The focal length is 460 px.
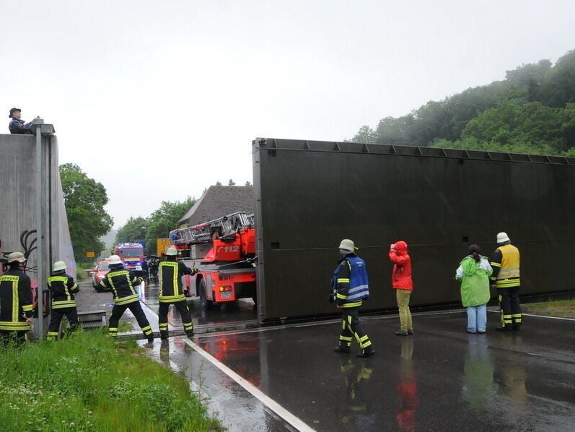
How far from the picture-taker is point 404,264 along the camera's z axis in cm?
880

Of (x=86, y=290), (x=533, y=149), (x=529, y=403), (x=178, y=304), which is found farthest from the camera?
(x=533, y=149)

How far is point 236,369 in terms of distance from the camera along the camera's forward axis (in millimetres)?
6749

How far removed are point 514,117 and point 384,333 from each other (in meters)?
57.2

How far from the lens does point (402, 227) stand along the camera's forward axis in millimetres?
12334

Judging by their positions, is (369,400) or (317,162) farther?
(317,162)

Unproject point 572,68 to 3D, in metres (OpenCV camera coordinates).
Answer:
(37.73, -19.53, 61.49)

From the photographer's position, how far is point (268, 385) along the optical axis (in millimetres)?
5901

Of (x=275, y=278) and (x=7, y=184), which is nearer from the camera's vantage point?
(x=7, y=184)

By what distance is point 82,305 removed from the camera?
598 inches

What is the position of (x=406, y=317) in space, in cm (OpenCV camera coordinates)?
(228, 194, 888)

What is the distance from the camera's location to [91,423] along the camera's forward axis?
3.91 meters

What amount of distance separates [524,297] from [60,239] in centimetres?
1271

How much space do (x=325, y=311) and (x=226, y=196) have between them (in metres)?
45.6

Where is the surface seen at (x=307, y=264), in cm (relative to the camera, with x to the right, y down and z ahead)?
(48, 115, 1104)

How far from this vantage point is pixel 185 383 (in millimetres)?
5589

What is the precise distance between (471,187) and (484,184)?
0.49 meters

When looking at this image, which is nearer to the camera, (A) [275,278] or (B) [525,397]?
(B) [525,397]

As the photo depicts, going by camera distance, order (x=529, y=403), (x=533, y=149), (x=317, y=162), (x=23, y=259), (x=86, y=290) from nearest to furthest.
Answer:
(x=529, y=403), (x=23, y=259), (x=317, y=162), (x=86, y=290), (x=533, y=149)

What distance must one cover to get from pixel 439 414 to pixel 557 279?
11.8 meters

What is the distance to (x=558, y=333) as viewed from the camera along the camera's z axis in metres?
8.79

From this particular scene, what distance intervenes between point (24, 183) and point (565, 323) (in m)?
11.3

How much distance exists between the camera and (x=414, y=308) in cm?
1240
